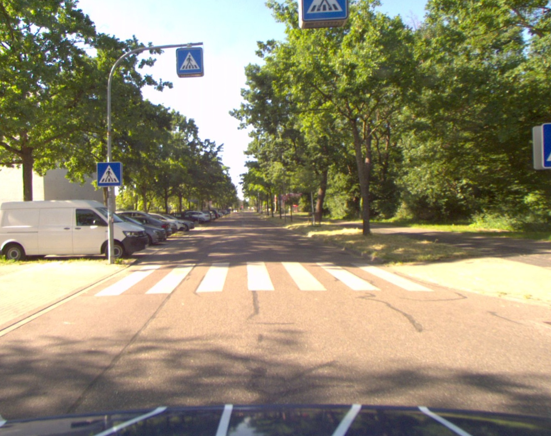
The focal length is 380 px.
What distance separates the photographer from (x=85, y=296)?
7.55 metres

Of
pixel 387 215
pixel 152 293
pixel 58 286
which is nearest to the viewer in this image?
pixel 152 293

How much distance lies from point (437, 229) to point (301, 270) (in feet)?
49.2

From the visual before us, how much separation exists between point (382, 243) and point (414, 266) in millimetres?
4365

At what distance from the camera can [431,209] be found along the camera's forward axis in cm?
2933

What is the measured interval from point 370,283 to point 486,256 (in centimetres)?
527

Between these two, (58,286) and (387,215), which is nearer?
(58,286)

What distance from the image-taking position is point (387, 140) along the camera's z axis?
48.8 meters

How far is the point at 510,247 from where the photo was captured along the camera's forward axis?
13974 mm

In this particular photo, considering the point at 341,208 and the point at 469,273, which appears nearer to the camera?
the point at 469,273

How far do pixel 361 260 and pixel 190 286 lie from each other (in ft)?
22.0

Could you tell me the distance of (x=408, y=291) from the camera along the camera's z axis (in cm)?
813

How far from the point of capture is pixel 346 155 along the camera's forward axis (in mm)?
40611

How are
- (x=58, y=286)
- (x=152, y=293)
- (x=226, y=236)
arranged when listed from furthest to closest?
1. (x=226, y=236)
2. (x=58, y=286)
3. (x=152, y=293)

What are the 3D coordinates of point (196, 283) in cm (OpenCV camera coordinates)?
(-189, 152, 863)

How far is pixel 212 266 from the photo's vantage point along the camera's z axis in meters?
11.1

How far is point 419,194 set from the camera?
25.7 m

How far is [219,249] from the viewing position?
15691mm

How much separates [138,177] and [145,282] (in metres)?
24.2

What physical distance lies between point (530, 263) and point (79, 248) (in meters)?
13.1

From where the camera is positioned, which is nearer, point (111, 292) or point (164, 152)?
point (111, 292)

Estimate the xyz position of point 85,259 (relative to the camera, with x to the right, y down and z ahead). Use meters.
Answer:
(-7.19, 1.55, 13.43)

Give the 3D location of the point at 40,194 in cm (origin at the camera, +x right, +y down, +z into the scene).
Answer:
(-2665, -269, 3958)
